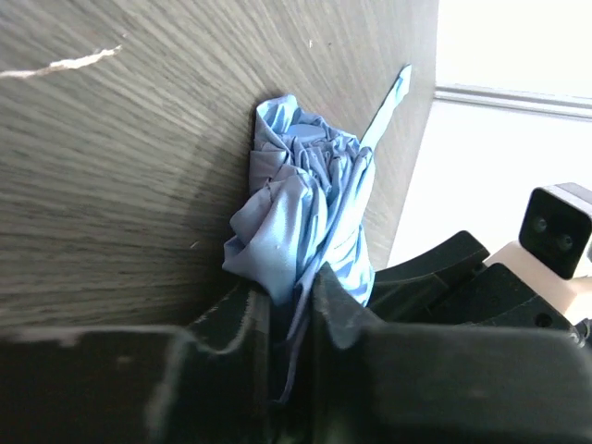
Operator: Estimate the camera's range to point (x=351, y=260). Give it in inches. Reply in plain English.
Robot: The depth of point (x=351, y=260) is 5.6 inches.
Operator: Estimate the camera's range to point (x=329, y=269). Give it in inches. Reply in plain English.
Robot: The depth of point (x=329, y=269) is 5.0 inches.
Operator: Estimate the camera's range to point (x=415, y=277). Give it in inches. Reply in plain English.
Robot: The depth of point (x=415, y=277) is 8.2 inches.
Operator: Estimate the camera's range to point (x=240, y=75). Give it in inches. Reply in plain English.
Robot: The depth of point (x=240, y=75) is 4.5 inches.
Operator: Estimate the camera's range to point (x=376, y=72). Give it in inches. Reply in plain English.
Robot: The depth of point (x=376, y=72) is 10.6 inches.
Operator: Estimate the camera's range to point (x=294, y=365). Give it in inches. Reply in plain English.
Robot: The depth of point (x=294, y=365) is 4.2 inches.
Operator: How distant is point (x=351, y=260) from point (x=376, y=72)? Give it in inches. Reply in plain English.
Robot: The real-world distance between point (x=376, y=72) and point (x=351, y=260) is approximately 7.2 inches.
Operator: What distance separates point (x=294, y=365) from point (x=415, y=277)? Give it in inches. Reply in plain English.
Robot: The Euclidean distance from point (x=294, y=365) to point (x=415, y=277) measures 4.9 inches.
